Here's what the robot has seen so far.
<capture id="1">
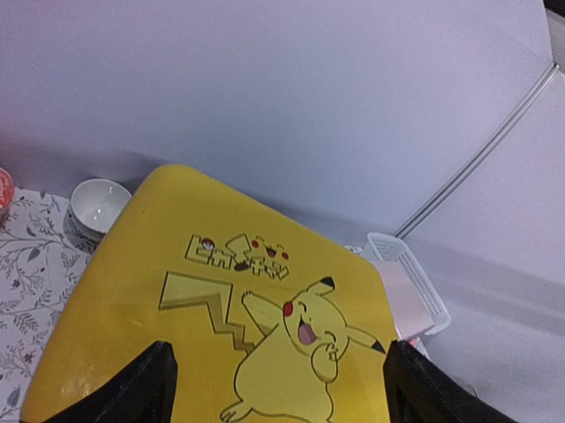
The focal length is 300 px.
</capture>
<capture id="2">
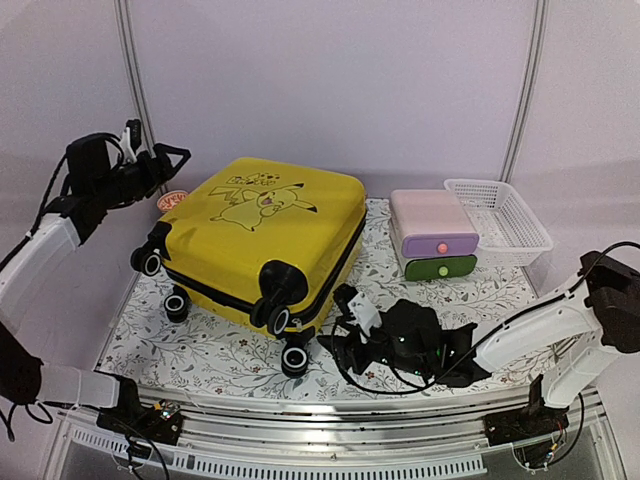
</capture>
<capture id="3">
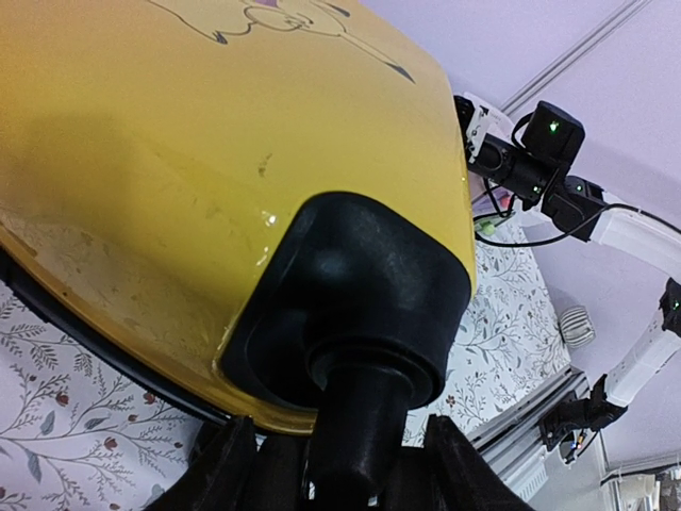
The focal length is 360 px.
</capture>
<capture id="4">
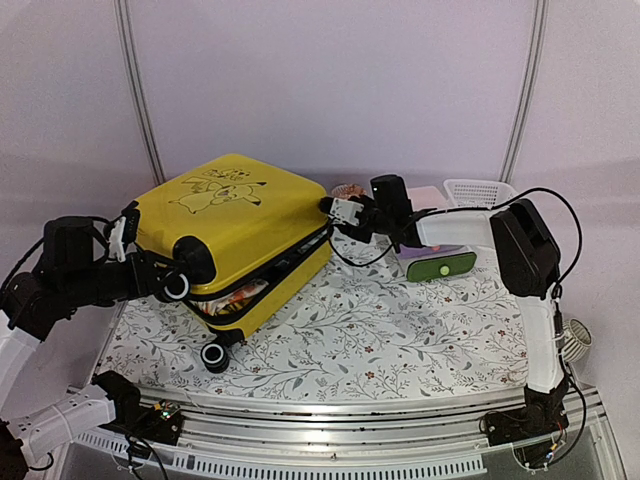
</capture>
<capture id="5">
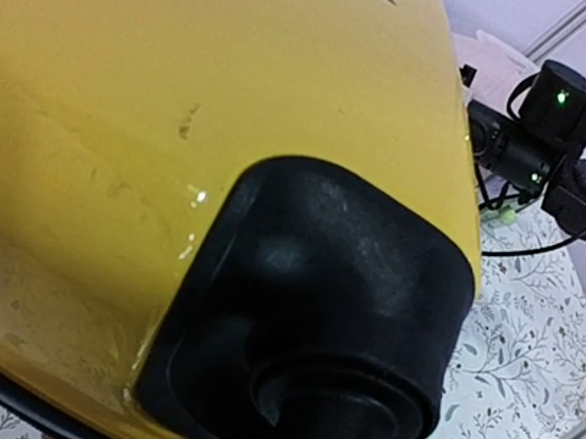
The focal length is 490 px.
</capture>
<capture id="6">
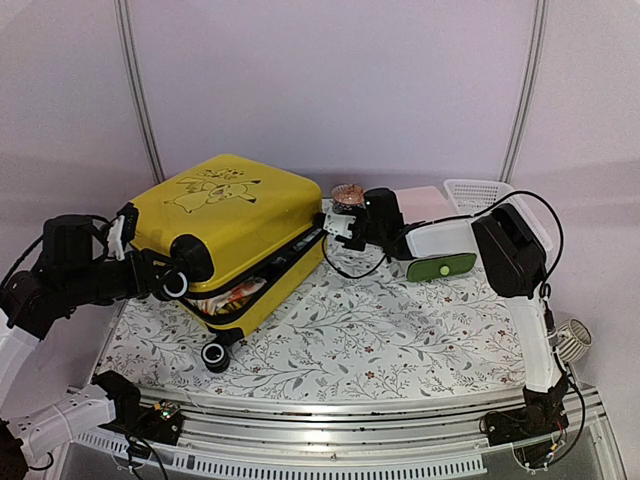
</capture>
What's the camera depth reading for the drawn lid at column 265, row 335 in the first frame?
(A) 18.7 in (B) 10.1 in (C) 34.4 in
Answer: (B)
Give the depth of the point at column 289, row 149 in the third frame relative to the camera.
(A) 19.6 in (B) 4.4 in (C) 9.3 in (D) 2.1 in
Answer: (B)
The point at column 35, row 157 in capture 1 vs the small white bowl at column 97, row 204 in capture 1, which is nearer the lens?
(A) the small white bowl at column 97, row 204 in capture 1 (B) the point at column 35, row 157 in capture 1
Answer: (B)
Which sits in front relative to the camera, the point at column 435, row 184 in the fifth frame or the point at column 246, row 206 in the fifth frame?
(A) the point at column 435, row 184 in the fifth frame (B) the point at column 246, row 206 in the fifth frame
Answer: (B)
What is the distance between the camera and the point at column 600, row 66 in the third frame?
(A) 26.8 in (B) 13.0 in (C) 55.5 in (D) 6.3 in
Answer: (A)
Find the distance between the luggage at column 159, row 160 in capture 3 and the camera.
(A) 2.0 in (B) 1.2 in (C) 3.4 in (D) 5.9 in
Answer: (C)
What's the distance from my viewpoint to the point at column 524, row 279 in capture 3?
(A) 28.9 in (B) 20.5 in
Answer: (A)
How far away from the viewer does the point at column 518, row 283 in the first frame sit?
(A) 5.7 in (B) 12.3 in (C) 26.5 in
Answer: (C)
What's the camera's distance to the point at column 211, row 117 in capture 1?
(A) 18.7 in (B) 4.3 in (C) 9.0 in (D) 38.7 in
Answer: (A)
